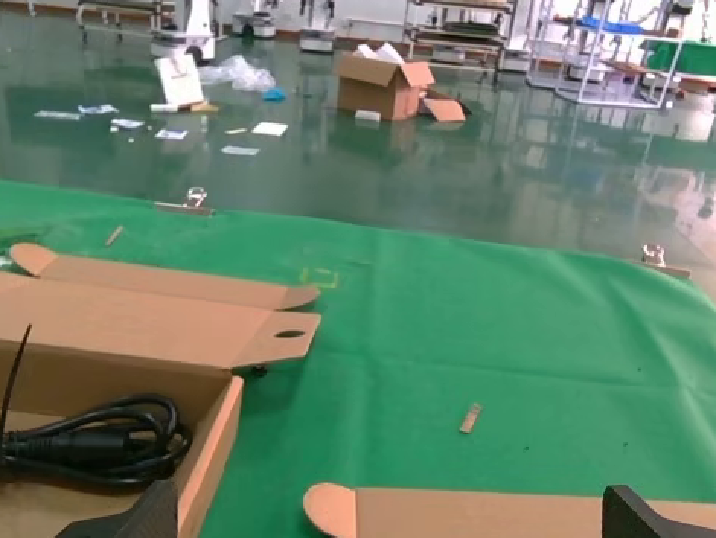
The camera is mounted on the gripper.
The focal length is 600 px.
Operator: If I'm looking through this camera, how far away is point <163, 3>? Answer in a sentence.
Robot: The distance from the camera to point <163, 3> is 5.59 m.
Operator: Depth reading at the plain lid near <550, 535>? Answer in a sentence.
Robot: Measured from the camera, the plain lid near <550, 535> is 0.36 m away.
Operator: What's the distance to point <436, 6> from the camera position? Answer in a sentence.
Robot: Judging by eye, point <436, 6> is 5.95 m from the camera.
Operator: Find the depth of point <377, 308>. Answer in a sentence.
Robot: Judging by eye, point <377, 308> is 0.59 m from the camera.
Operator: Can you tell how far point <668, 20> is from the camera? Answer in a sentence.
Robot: Measured from the camera, point <668, 20> is 4.86 m away.
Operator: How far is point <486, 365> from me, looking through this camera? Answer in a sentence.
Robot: Seen from the camera, point <486, 365> lies at a depth of 0.52 m.
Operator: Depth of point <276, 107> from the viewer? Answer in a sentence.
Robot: The camera is separated from point <276, 107> by 4.24 m.
